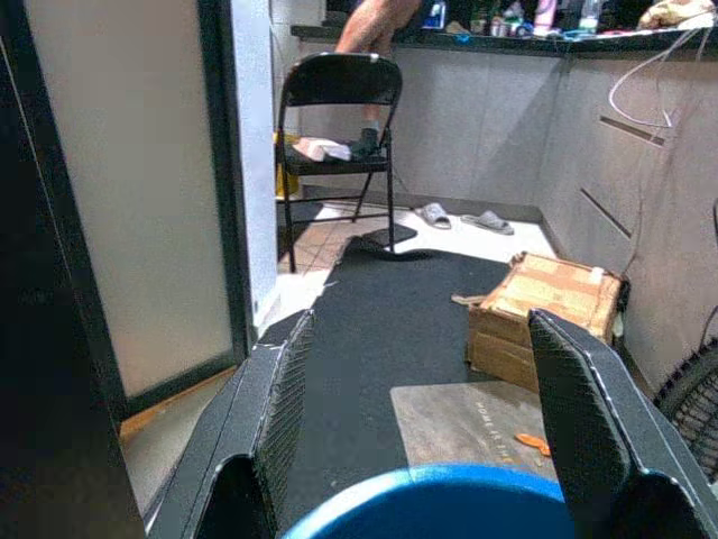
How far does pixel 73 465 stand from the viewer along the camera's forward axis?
0.283 meters

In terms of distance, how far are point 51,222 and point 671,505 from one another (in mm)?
283

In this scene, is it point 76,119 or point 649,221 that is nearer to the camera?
point 76,119

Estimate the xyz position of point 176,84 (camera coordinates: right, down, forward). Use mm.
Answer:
(-338, -333, 817)

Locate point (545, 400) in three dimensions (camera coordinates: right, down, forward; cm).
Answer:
(3.9, 2.8, 10.0)

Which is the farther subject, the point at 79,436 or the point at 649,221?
the point at 649,221

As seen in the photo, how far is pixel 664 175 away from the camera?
1.059m

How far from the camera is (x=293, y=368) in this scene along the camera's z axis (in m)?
0.089

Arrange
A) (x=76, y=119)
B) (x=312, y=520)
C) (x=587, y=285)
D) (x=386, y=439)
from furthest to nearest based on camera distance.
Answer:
(x=587, y=285), (x=386, y=439), (x=76, y=119), (x=312, y=520)

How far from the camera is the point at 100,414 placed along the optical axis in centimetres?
30.1

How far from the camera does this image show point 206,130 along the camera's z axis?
0.888 m

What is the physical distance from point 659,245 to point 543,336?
1.148 metres

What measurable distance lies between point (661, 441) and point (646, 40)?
1.403 meters

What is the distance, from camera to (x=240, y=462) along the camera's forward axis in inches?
2.69

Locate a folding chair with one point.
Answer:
(336, 125)

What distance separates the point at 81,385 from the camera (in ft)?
0.919

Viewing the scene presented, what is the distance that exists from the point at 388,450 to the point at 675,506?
917 mm

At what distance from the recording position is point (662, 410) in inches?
15.24
